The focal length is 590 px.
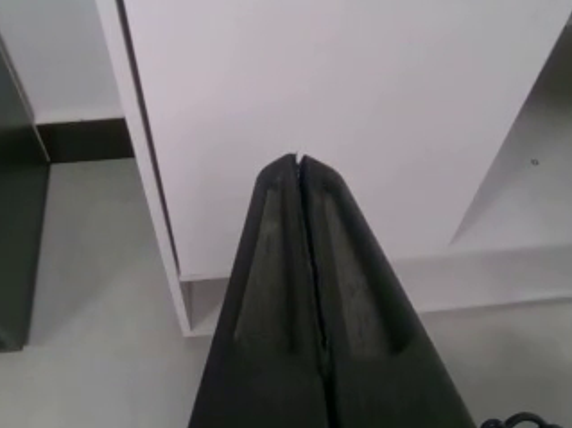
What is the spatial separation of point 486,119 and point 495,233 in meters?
0.160

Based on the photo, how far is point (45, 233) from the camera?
1.847 feet

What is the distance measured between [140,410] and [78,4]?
341 millimetres

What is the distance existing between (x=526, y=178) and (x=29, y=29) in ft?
1.430

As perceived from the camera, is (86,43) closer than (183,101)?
No

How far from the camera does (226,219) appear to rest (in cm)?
37.0

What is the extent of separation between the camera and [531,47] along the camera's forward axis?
29.0 centimetres

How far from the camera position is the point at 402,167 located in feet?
1.164

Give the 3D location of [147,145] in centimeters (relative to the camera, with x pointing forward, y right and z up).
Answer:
(30.5, -7.3, 3.6)

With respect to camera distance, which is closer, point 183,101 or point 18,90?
point 183,101

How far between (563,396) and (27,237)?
19.34 inches

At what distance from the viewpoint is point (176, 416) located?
48.3 centimetres

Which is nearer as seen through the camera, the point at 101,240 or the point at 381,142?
the point at 381,142

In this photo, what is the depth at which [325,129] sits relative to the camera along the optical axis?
0.316m

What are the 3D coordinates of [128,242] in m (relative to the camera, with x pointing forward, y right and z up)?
(0.564, -0.154, -0.028)

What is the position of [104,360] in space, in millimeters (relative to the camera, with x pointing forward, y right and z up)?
(502, -157, -127)

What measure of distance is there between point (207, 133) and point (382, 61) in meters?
0.095

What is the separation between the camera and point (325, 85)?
0.288m

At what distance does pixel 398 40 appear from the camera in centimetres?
27.3

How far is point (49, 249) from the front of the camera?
553mm

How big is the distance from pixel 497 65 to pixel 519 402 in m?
0.333
